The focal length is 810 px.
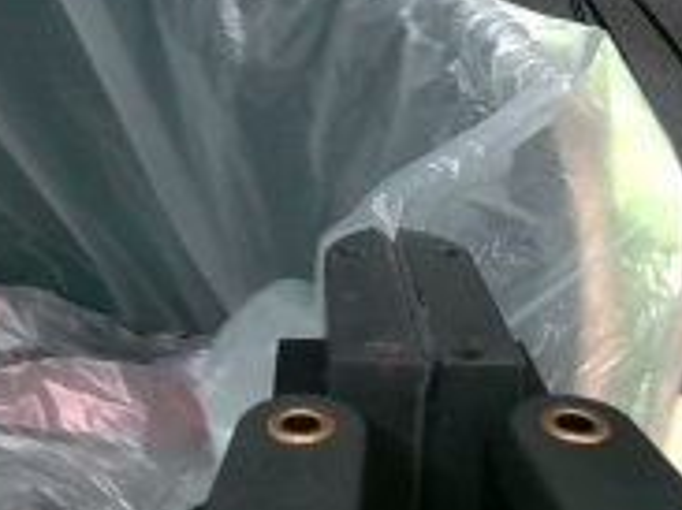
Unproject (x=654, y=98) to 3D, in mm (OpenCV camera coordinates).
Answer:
(542, -272, 1411)

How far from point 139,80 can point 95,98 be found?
1.9 centimetres

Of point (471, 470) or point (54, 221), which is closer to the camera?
point (471, 470)

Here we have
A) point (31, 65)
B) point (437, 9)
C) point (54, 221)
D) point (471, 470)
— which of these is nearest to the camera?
point (471, 470)

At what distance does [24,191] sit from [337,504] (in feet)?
0.82

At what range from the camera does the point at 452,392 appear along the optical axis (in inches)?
3.17

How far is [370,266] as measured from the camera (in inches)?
3.94

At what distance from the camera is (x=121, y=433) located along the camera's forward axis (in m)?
0.27

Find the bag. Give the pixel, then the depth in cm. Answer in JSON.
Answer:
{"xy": [147, 132], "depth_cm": 26.0}

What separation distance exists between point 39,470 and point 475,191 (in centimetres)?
17.8

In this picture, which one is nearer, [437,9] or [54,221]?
[437,9]

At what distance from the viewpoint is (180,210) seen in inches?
10.85

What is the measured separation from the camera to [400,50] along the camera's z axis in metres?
0.20

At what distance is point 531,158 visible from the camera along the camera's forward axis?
149 mm

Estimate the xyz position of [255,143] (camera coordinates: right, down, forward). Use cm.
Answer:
(-2.6, -3.4, 24.5)

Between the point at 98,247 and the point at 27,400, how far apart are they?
60mm

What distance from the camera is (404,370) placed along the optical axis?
0.264 ft

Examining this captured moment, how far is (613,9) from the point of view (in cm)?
153.2
